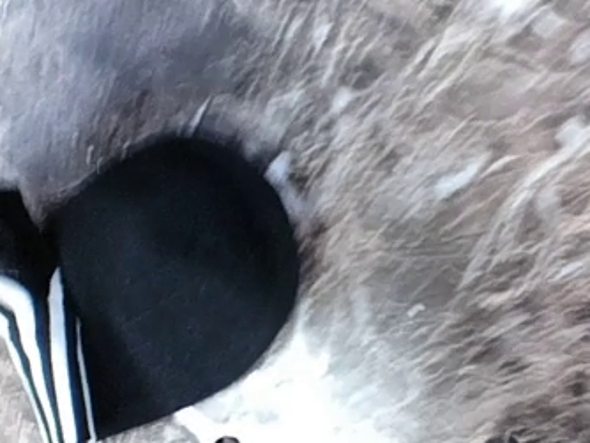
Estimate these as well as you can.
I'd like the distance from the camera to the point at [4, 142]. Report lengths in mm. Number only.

209

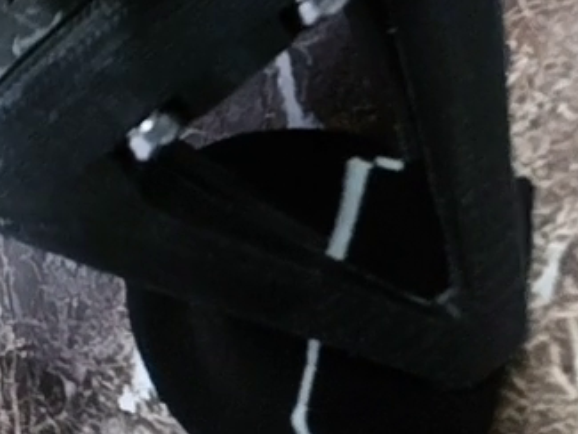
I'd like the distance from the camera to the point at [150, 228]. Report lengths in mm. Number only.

63

